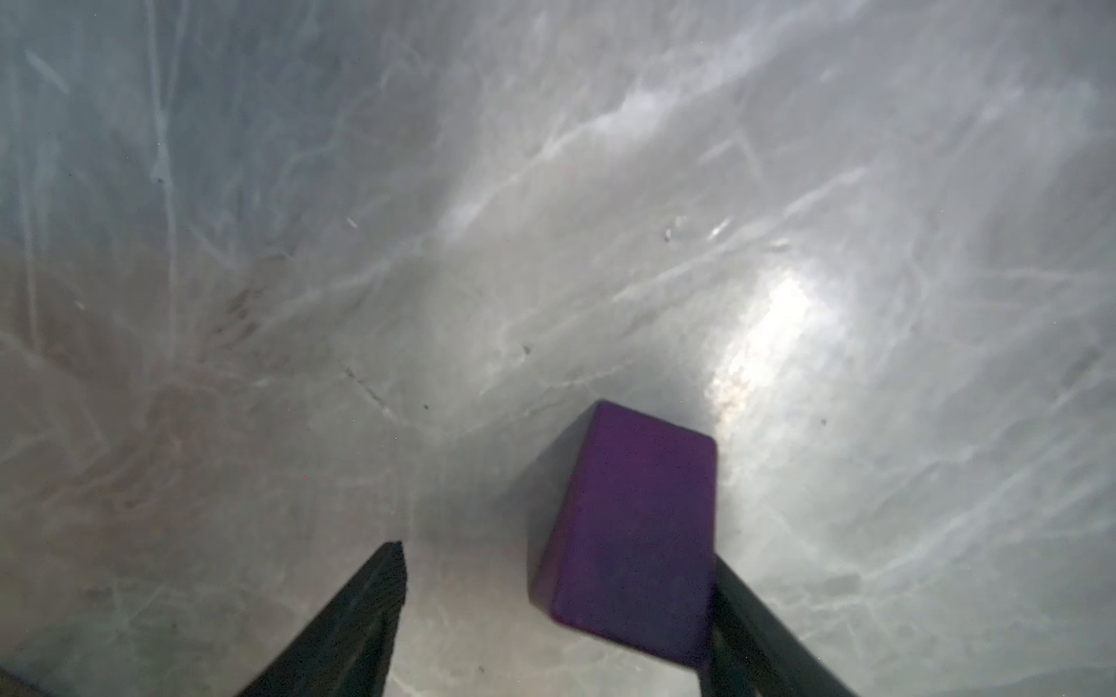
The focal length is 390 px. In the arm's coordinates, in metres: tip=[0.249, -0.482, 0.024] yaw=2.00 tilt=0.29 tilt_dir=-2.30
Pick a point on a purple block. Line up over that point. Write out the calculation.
Purple block: at (622, 584)
Where the gripper would land: (543, 545)
Error right in the image ≈ 0.017 m
Error up in the image ≈ 0.012 m (measured parallel to the ground, though from here the point appears below the landing spot)
Image right, in the arm's axes = (cos(yaw), sin(yaw)) = (cos(2.00), sin(2.00)) = (-0.416, 0.909)
Image up, in the arm's axes = (-sin(yaw), cos(yaw)) = (-0.909, -0.416)
Move = error right × image right + error up × image up = 0.017 × (-0.416, 0.909) + 0.012 × (-0.909, -0.416) = (-0.018, 0.010) m
Goal = tip + move = (0.249, -0.482) + (-0.018, 0.010) = (0.231, -0.472) m
Length of the move = √((-0.018)² + 0.010²) = 0.021 m
Lined up before moving (within 0.02 m)? 0.021 ≥ 0.02, so no
